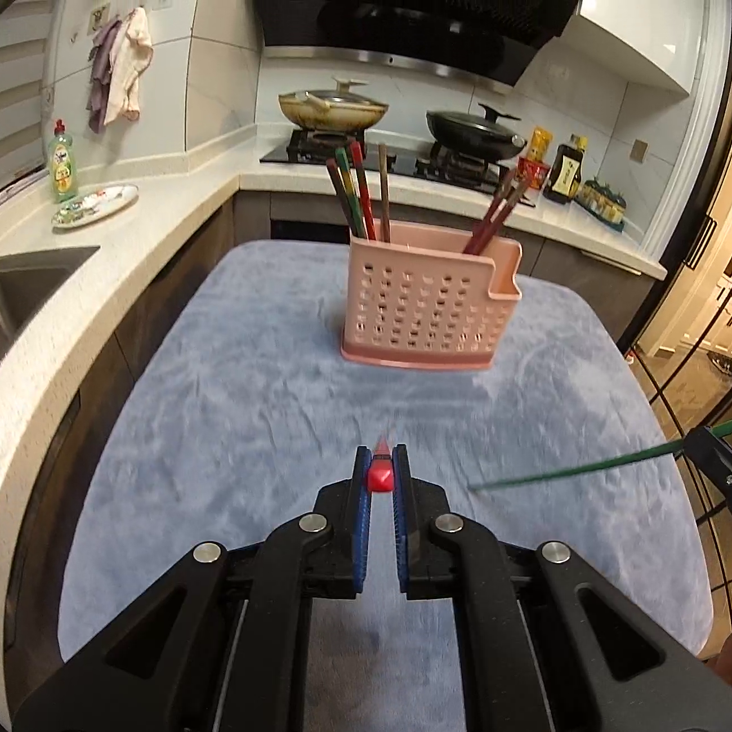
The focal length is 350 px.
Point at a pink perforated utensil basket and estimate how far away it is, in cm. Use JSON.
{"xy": [425, 303], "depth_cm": 33.6}
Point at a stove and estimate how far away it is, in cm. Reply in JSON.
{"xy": [441, 164], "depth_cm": 88.4}
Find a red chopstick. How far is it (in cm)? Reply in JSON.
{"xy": [369, 227], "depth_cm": 28.9}
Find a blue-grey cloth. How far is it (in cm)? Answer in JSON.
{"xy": [246, 413], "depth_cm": 31.6}
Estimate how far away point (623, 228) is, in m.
1.000
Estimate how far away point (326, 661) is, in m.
0.176
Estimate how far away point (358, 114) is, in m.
0.729
